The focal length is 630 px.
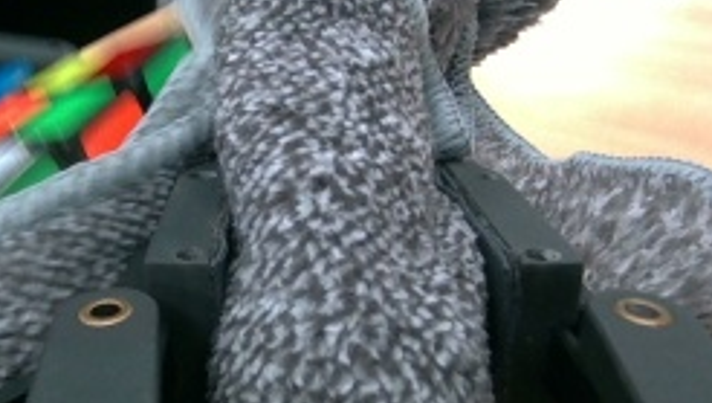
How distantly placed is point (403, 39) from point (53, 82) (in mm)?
77

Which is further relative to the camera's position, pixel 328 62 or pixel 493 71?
pixel 493 71

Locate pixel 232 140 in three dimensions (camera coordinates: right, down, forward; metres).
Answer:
(-0.016, -0.008, 0.077)

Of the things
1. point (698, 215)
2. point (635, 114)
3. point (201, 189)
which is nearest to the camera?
point (201, 189)

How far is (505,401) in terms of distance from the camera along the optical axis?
80 millimetres

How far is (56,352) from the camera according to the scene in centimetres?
5.9

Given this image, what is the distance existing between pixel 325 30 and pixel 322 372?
1.70 inches

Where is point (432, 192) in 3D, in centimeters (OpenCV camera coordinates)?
(1.0, -0.1, 8.2)

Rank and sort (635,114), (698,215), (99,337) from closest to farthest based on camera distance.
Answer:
1. (99,337)
2. (698,215)
3. (635,114)

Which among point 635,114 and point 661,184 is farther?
point 635,114

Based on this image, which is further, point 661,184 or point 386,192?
point 661,184

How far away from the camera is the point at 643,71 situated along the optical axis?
39.4cm

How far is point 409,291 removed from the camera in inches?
2.73

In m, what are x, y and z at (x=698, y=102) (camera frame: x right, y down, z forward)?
(0.184, -0.054, 0.360)

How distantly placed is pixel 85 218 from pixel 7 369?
0.021 meters

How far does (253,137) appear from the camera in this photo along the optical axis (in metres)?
0.076

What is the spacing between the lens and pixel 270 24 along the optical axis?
0.081 m

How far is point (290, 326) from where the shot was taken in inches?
2.56

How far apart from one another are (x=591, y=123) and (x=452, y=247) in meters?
0.306

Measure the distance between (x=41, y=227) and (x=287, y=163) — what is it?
0.035 meters

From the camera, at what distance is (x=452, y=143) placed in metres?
0.097

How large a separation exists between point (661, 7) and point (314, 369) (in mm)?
474

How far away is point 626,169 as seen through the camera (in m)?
0.128
